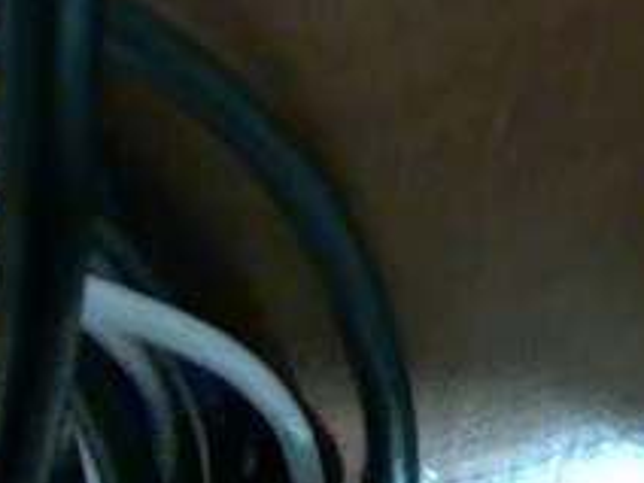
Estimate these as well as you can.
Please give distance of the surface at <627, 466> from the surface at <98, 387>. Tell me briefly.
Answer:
The surface at <627, 466> and the surface at <98, 387> are 4.8 centimeters apart.
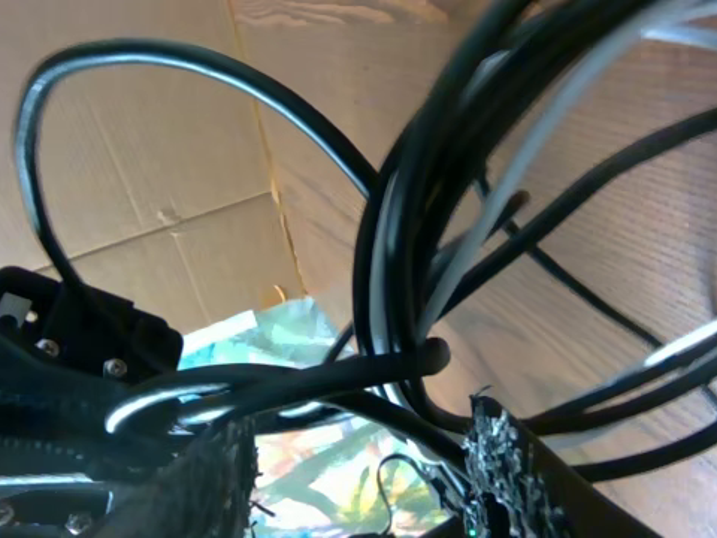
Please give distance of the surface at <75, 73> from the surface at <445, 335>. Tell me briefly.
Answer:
The surface at <75, 73> and the surface at <445, 335> are 57.2 centimeters apart.
